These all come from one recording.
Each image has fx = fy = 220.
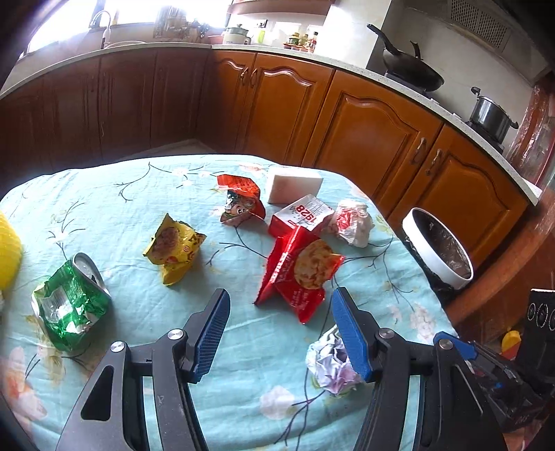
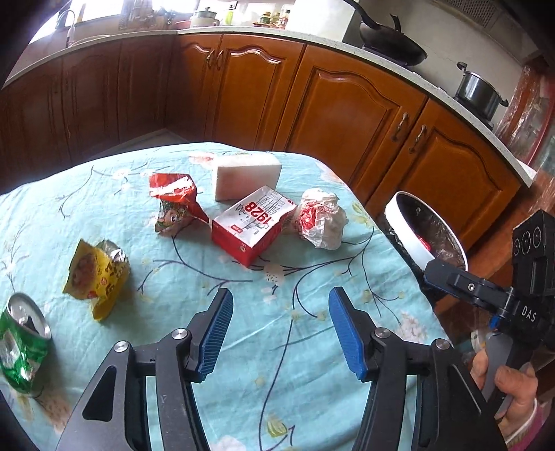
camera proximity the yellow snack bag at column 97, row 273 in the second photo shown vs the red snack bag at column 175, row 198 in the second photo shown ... The yellow snack bag.
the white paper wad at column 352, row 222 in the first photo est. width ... 5.7cm.
